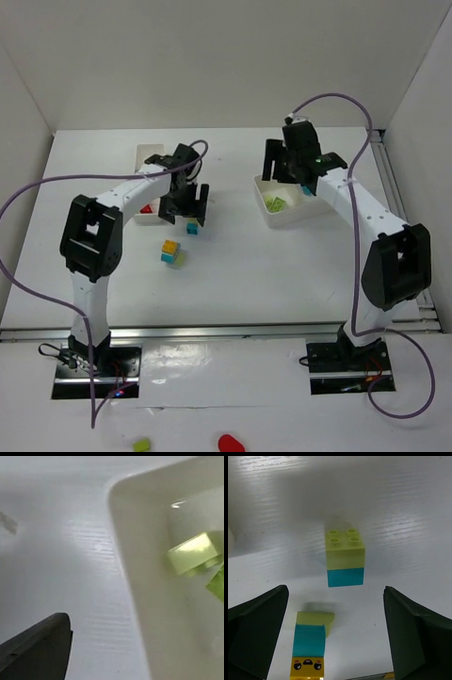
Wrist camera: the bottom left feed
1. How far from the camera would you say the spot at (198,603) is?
about 31.0 cm
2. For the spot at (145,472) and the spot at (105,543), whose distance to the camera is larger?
the spot at (105,543)
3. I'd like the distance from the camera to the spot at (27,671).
about 11.2 cm
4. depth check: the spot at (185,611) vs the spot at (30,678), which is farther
the spot at (185,611)
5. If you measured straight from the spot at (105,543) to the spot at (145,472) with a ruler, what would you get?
about 11.4 cm
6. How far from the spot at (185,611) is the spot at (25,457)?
about 18.2 cm
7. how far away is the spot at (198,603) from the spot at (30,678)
about 21.4 cm
